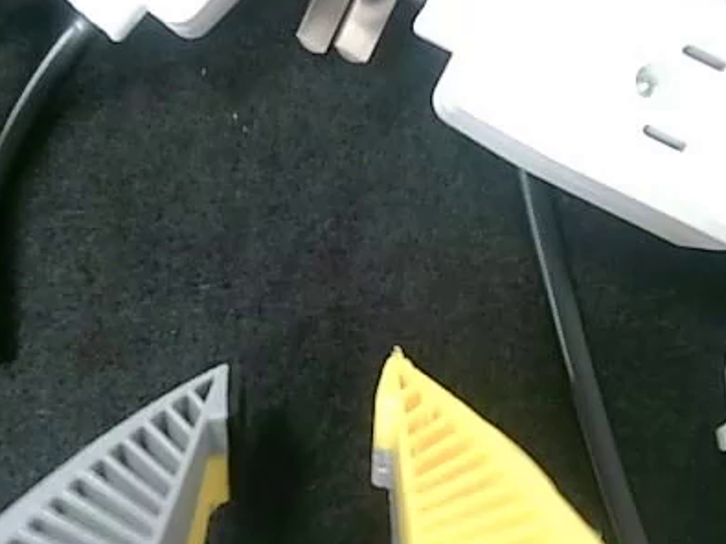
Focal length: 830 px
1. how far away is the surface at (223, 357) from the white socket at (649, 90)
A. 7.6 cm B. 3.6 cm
A
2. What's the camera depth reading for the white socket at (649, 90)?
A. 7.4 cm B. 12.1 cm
B
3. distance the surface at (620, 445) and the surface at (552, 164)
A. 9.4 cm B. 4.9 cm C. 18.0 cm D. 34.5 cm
B
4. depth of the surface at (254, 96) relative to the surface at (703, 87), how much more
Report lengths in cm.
2.1 cm
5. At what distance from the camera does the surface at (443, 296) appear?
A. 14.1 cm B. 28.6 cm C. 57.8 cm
A
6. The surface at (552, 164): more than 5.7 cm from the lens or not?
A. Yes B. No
A
